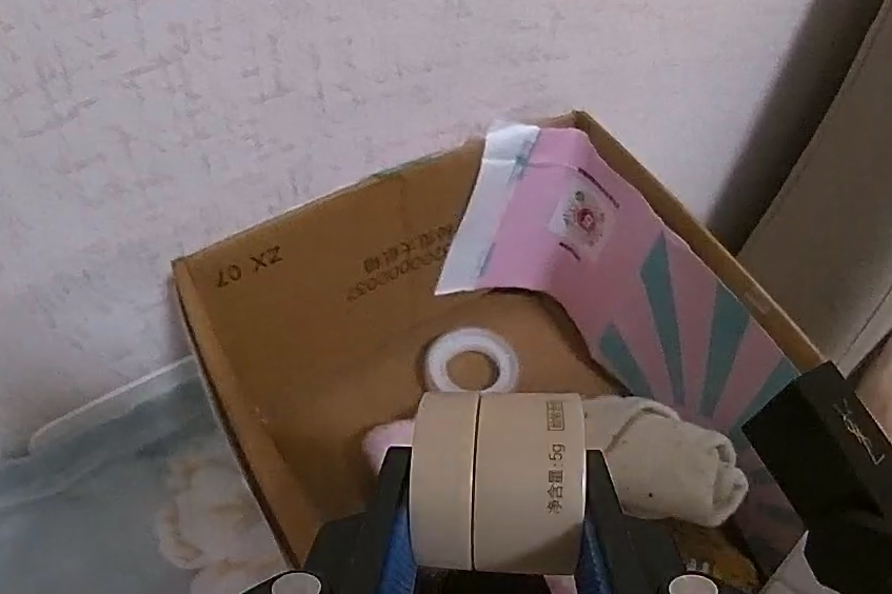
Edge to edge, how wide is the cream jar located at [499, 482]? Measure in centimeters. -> Best guess: 2.9 cm.
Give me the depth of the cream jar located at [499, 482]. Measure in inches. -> Approximately 4.2 in.
